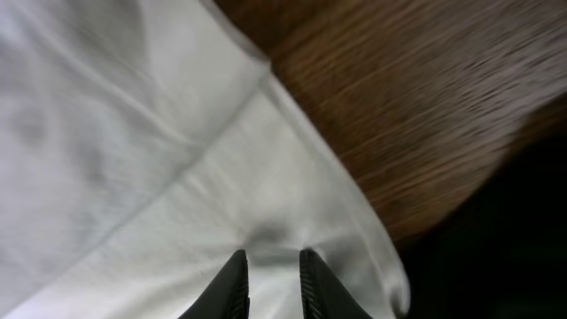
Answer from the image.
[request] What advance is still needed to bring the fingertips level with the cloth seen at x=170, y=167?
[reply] 7 mm
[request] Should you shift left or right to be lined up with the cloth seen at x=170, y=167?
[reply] Left
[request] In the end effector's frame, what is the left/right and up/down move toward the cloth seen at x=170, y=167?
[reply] Left by 34 mm; up by 32 mm
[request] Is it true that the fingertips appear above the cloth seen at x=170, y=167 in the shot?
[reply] No
